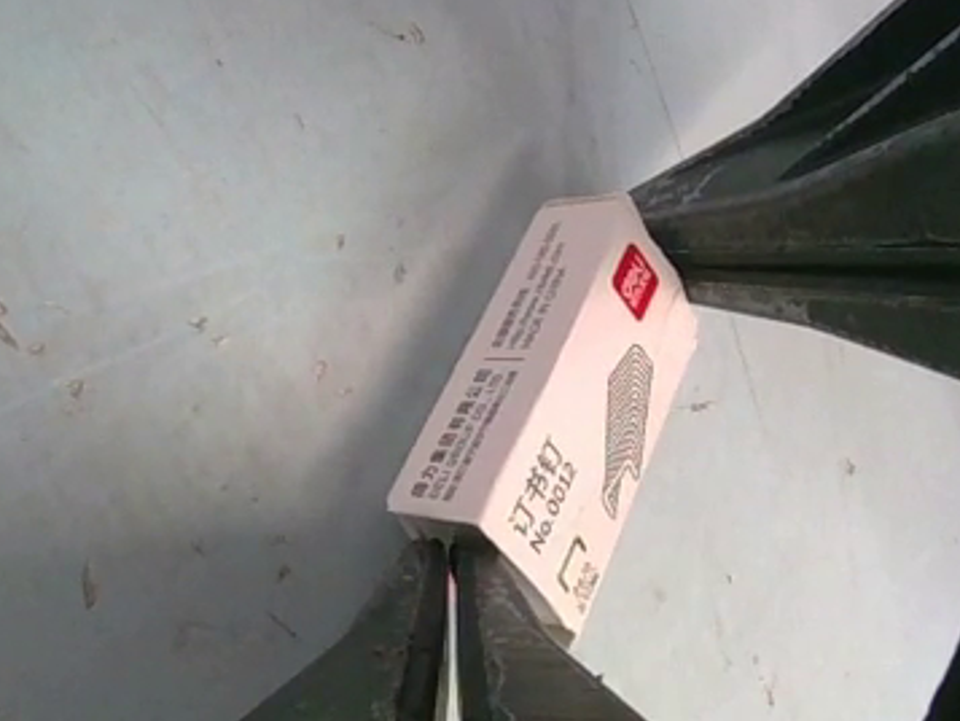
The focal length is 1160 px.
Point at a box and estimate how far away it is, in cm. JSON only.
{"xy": [525, 464], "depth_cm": 14.2}
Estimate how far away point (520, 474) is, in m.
0.142
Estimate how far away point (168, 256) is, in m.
0.128
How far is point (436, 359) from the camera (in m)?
0.158
